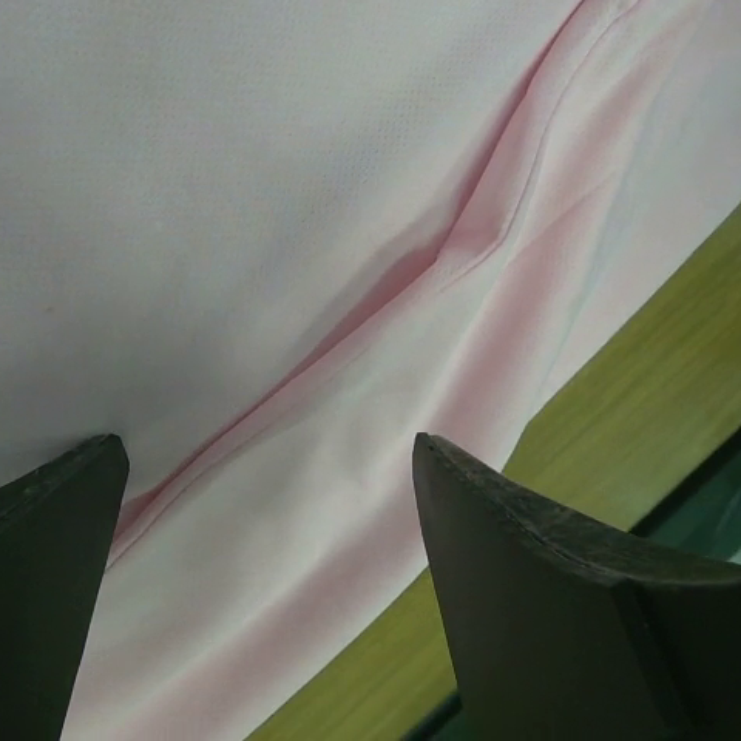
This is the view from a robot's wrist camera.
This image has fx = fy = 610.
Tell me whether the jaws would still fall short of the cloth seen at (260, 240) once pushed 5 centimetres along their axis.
no
